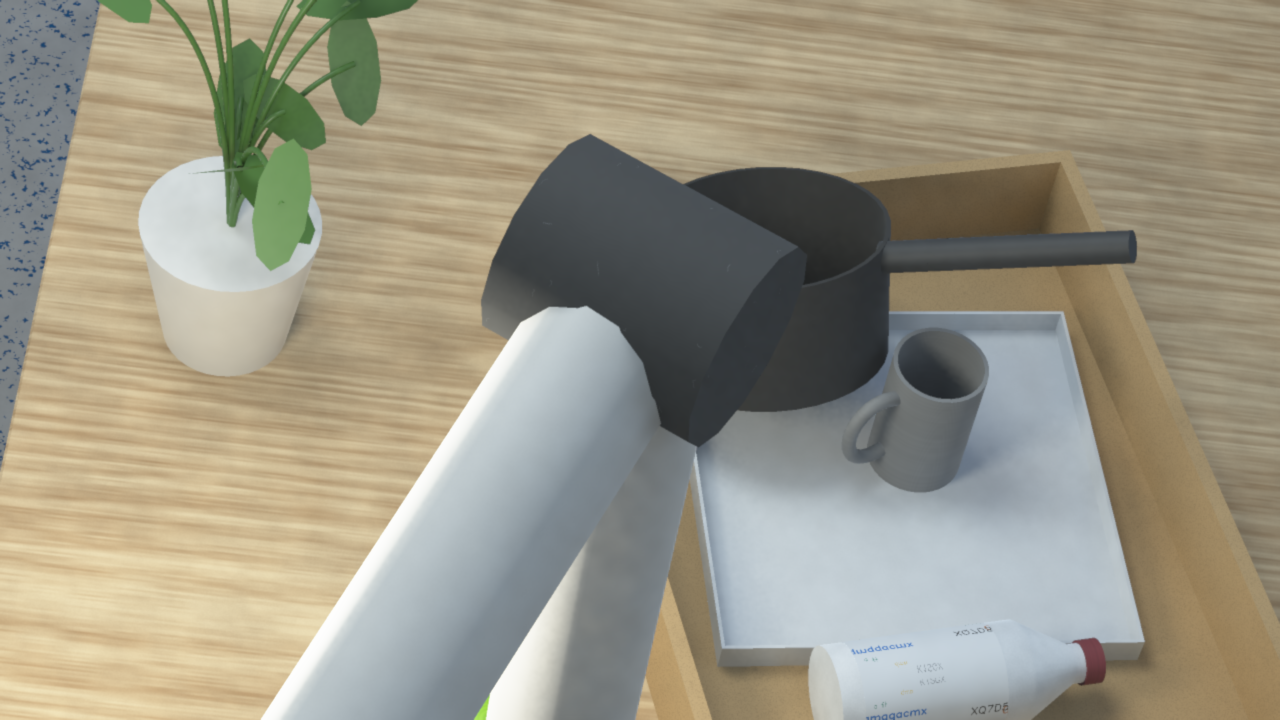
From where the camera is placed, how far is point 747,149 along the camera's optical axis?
2484 millimetres

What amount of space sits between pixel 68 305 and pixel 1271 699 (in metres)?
0.86

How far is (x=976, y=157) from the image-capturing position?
250.9cm

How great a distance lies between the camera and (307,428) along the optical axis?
226.1cm

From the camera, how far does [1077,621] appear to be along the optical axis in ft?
7.33

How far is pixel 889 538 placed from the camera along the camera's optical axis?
7.409 feet

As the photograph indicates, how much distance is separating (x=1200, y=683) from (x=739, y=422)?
1.182ft

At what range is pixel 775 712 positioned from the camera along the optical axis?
2158mm

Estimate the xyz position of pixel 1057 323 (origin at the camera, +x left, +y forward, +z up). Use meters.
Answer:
(-0.300, 2.394, 0.026)

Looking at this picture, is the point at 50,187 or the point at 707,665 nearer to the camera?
the point at 707,665

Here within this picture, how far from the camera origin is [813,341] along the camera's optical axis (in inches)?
86.58

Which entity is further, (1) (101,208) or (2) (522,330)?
(1) (101,208)

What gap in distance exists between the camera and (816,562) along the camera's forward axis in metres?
2.24

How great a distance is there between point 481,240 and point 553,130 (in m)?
0.13

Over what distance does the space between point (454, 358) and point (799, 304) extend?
0.27m

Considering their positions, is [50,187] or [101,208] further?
[50,187]

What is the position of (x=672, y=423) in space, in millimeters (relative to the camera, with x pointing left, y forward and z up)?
(-14, 1486, -28)
